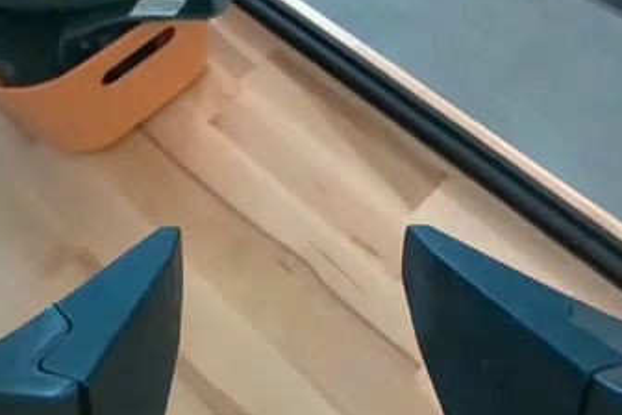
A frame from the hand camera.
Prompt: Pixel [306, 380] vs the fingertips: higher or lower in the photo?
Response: In the photo, pixel [306, 380] appears lower than the fingertips.

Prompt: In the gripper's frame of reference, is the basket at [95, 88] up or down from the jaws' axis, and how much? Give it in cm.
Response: The gripper should go 4.1 cm down.

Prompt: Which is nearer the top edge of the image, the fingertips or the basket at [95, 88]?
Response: The basket at [95, 88] is closer to the top edge than the fingertips.

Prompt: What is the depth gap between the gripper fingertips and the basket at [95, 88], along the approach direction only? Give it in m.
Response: It's 0.296 m.

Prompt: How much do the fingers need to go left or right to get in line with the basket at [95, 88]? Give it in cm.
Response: Roughly 11.3 cm left for the basket at [95, 88].

